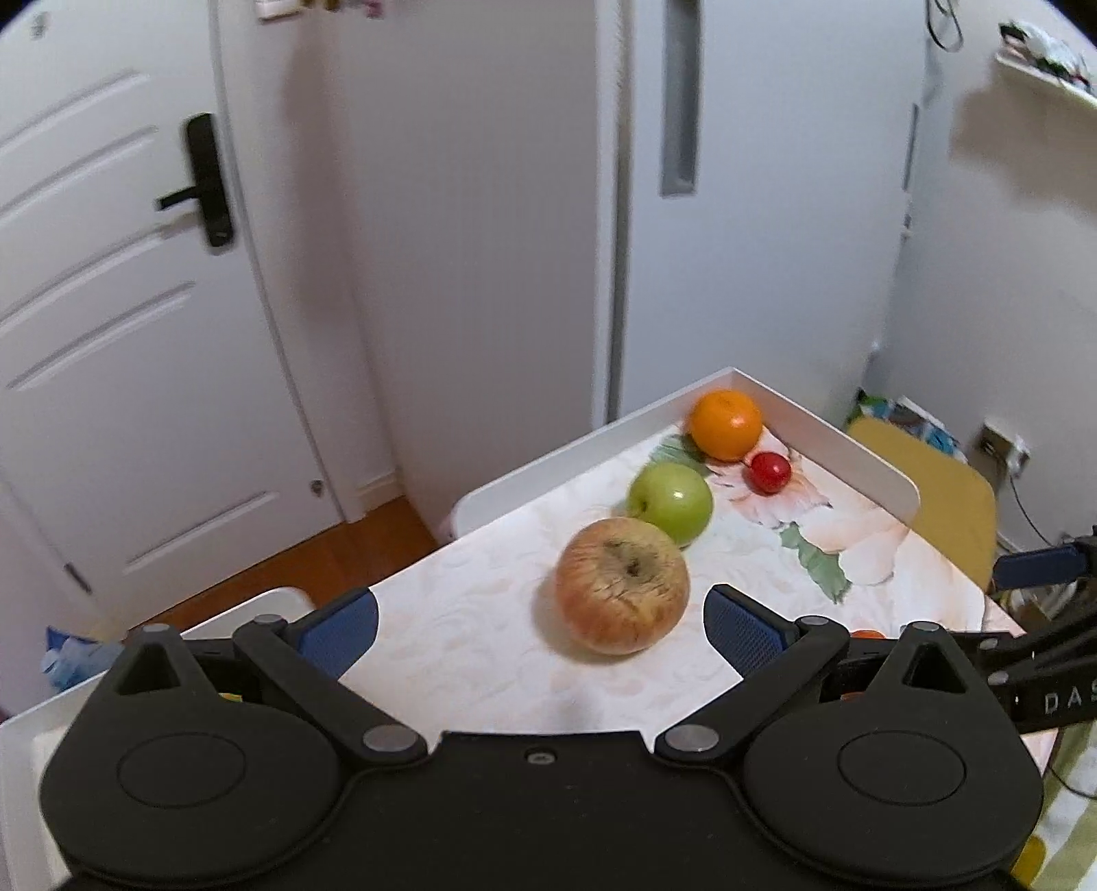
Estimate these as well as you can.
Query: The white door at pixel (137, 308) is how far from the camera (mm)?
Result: 725 mm
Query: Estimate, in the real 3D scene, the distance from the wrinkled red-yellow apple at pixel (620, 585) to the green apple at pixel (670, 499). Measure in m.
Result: 0.08 m
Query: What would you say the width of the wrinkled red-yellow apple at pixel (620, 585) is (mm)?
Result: 68 mm
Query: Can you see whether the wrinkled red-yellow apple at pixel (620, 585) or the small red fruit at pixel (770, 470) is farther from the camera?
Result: The small red fruit
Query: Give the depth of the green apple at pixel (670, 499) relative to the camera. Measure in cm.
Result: 29 cm
